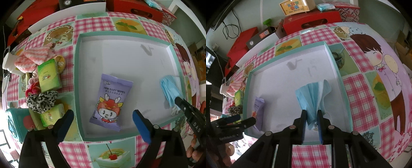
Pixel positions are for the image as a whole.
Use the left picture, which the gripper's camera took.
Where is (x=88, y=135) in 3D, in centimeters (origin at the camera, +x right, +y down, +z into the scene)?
(-3.0, 9.6, 14.0)

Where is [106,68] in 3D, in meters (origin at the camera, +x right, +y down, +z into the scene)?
(0.009, -0.043, 0.167)

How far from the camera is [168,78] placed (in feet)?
0.490

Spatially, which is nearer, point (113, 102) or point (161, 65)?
point (113, 102)

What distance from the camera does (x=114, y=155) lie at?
14.0 cm

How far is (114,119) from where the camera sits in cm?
13.2

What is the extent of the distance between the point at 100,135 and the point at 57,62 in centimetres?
18.6

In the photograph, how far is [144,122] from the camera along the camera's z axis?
0.073 meters

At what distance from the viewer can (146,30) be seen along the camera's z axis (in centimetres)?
19.3

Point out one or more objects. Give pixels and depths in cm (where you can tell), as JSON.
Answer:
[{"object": "leopard scrunchie", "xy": [41, 101], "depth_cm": 9.0}, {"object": "red hair tie", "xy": [32, 89]}, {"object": "purple baby wipes pack", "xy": [110, 102], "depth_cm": 14.0}, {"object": "pink striped cloth", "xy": [33, 56]}]

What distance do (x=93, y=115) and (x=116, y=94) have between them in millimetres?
59

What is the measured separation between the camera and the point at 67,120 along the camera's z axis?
0.273 feet

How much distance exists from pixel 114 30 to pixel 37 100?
0.253 metres

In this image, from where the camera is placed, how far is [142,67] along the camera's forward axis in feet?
0.557

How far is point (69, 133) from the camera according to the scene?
15.1 cm

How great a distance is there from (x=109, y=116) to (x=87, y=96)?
0.198 ft

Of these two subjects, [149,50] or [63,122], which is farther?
[149,50]

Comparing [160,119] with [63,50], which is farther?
[63,50]
